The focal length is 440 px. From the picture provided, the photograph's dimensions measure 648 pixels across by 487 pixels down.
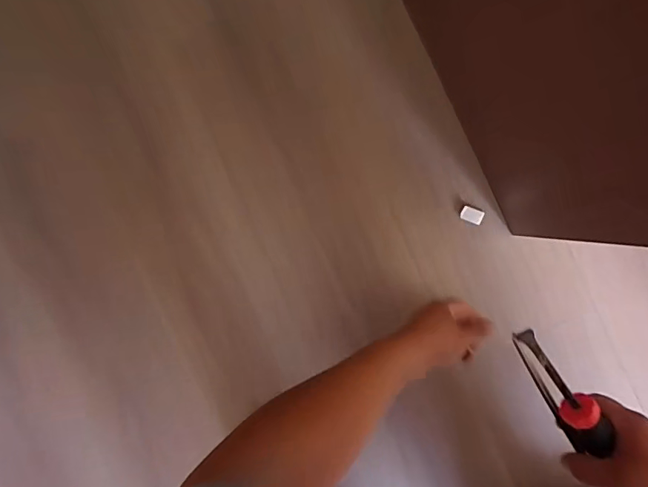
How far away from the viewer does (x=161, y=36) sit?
2.192 ft

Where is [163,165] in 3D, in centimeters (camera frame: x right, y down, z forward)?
(-25.1, -12.1, 69.0)

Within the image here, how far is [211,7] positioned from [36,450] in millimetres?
770

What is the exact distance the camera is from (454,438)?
0.651 metres

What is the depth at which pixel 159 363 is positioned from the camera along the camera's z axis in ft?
2.319

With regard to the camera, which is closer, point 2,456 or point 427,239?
point 427,239

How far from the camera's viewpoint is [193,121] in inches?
26.43

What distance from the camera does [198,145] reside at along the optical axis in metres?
0.676

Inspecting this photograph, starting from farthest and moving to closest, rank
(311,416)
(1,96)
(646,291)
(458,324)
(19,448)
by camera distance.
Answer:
(1,96), (19,448), (646,291), (458,324), (311,416)

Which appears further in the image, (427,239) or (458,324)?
(427,239)

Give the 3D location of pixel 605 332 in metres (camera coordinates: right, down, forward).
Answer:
(0.383, 0.122, 0.600)

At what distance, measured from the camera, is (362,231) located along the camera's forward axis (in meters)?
0.655

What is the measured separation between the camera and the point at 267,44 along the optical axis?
662 millimetres

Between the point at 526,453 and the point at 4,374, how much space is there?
820 millimetres

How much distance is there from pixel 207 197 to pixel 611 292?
59.4cm

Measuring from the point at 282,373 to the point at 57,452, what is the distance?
42.3 centimetres

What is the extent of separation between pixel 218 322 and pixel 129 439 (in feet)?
0.811

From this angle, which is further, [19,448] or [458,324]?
[19,448]

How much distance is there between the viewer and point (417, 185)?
63.7 cm

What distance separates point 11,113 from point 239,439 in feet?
3.117

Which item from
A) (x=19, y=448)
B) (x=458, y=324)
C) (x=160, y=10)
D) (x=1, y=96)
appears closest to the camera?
(x=458, y=324)

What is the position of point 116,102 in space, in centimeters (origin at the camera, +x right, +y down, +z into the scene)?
(-32.5, -22.0, 69.1)

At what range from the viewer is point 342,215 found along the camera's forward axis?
0.659 metres
